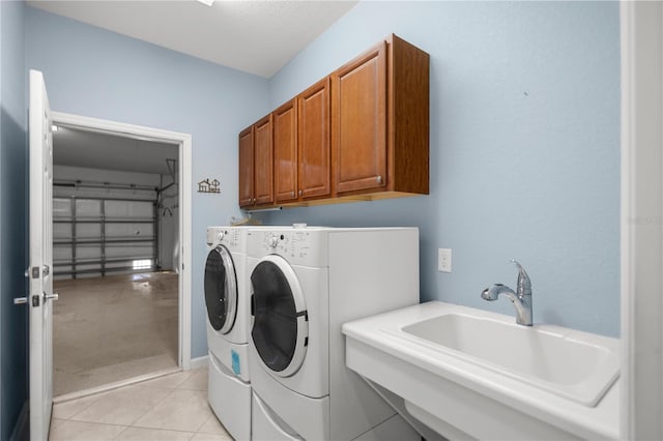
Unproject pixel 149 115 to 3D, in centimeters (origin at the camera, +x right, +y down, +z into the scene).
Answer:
(-153, -89, 260)

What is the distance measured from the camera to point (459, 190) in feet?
5.22

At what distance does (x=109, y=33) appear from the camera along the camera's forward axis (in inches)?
95.8

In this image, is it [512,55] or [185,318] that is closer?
[512,55]

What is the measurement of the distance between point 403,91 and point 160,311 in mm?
4713

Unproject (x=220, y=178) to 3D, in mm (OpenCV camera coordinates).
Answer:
(-1074, -405, 2971)

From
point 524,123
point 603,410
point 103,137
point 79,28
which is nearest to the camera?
point 603,410

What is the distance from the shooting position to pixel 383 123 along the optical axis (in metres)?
1.55

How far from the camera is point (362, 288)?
1412 mm

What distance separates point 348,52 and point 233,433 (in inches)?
104

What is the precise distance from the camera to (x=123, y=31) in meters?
2.45

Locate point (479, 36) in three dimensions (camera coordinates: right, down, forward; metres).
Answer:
(0.72, -0.90, 1.51)

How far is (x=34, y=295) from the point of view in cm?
149

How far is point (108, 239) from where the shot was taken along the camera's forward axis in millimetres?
7797

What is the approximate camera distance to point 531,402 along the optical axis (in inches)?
28.5

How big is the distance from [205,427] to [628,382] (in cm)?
220

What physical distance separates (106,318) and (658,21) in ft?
18.0

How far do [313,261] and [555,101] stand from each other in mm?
1180

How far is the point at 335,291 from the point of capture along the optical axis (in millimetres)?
1320

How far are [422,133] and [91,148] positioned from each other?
6468 millimetres

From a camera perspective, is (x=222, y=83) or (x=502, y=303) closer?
(x=502, y=303)

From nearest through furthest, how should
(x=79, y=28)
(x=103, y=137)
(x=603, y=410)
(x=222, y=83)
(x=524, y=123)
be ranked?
(x=603, y=410)
(x=524, y=123)
(x=79, y=28)
(x=222, y=83)
(x=103, y=137)

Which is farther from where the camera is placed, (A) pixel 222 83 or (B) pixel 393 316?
(A) pixel 222 83
